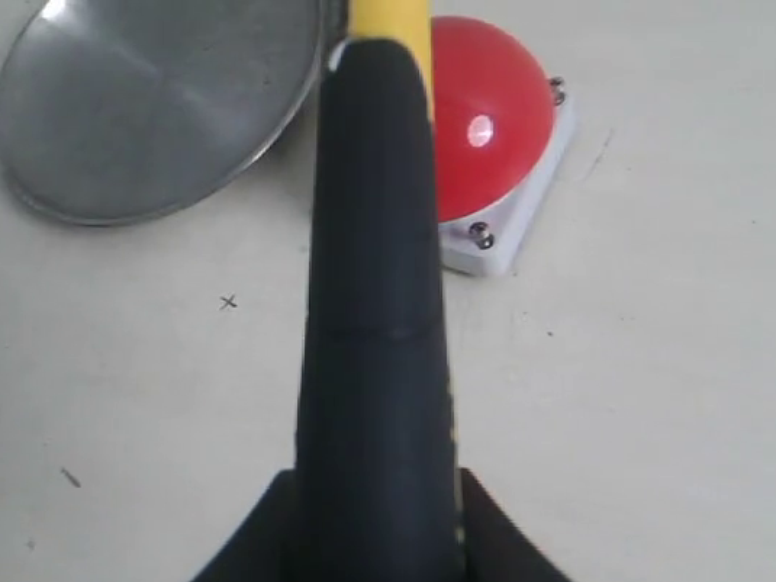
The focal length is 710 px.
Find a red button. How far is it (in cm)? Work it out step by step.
Position in the image: (492, 109)
Endpoints: (502, 30), (510, 268)
Size in the image = sqrt((510 - 502)**2 + (268 - 30)**2) = 238 px
Actual size ~ 9.0 cm
Distance = focal length * actual size / size in the image = 710 * 9.0 / 238 = 26.8 cm
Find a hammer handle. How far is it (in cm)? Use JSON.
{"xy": [373, 291], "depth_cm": 8.2}
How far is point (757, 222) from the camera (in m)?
0.274
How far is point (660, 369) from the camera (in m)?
0.265
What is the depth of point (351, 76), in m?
0.095
